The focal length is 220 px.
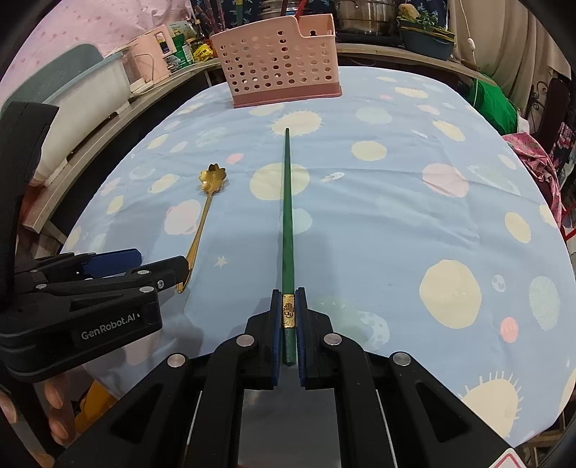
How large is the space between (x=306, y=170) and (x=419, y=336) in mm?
159

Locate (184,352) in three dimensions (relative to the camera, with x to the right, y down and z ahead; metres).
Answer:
(-0.067, 0.071, 0.119)

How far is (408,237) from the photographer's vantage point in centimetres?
13.8

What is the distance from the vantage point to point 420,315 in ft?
0.35

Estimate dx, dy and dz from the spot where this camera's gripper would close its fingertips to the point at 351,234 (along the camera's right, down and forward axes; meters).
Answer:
(0.041, -0.041, 0.018)

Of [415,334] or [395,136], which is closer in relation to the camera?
[415,334]

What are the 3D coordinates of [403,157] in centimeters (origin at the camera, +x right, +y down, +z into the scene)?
(10.9, -8.1, 18.3)

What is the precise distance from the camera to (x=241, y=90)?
0.30m

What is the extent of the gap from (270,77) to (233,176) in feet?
0.67

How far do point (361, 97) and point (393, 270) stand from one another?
286mm

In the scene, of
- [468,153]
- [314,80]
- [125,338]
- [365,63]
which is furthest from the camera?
[365,63]

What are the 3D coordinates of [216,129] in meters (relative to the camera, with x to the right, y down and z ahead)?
(-0.107, -0.165, 0.287)

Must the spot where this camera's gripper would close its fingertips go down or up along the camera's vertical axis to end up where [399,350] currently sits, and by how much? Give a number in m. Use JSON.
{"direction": "down", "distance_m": 0.022}

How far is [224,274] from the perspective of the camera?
0.15 metres

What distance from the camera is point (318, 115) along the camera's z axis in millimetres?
254

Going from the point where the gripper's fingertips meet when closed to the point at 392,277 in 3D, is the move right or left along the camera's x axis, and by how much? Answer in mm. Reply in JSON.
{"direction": "right", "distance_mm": 62}

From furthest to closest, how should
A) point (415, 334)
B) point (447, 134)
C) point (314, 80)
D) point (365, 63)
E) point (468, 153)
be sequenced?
point (365, 63)
point (314, 80)
point (447, 134)
point (468, 153)
point (415, 334)

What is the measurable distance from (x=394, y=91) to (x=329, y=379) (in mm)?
413

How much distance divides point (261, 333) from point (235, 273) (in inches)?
2.89

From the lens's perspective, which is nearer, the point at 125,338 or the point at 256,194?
the point at 125,338

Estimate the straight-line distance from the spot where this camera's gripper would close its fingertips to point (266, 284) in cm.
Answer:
2.0

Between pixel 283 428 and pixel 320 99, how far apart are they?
0.37m

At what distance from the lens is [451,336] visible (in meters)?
0.10

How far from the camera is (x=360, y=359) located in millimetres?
61

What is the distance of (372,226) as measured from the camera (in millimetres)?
148

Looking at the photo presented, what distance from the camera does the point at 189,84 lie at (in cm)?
58.9

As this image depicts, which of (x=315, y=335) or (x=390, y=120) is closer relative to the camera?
(x=315, y=335)
